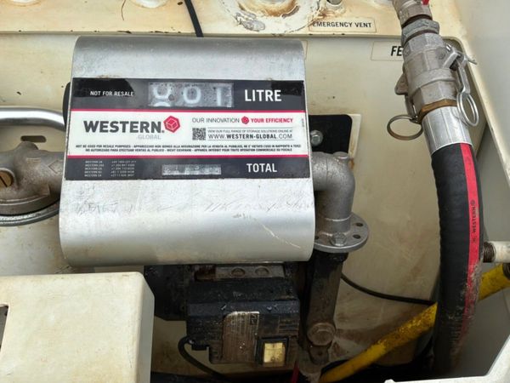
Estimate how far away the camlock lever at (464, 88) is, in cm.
42.0
